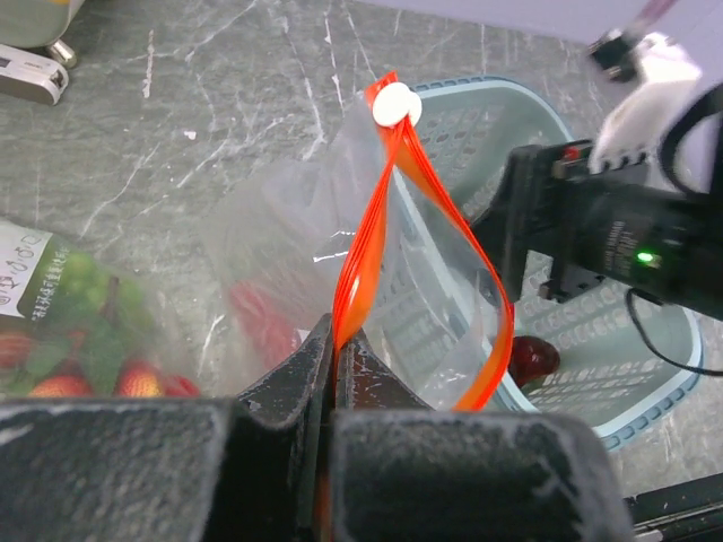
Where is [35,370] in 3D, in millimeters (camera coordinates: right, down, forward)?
(-199, 59, 267)

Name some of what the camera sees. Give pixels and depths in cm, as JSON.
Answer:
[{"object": "zip-top bag", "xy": [271, 237], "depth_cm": 43.8}, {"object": "zipper", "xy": [365, 254], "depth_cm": 12.1}]

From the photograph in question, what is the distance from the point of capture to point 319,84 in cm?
56.0

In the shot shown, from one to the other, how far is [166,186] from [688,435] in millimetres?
641

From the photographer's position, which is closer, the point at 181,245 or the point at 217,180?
the point at 181,245

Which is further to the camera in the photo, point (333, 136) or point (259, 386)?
point (333, 136)

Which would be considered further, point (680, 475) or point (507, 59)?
point (507, 59)

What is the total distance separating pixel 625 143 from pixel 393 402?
22.3 centimetres

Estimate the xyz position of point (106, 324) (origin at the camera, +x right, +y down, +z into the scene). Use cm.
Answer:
(-17.6, 3.5, 30.4)

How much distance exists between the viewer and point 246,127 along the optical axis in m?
0.501

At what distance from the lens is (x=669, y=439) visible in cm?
49.7

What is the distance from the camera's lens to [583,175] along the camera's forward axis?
0.238 meters

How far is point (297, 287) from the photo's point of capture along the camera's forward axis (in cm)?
41.7

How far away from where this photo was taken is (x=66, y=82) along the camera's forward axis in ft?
1.470

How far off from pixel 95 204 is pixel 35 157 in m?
0.074

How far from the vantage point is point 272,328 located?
40.4cm

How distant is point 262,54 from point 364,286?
20.84 inches

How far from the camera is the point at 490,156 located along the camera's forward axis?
0.462 metres
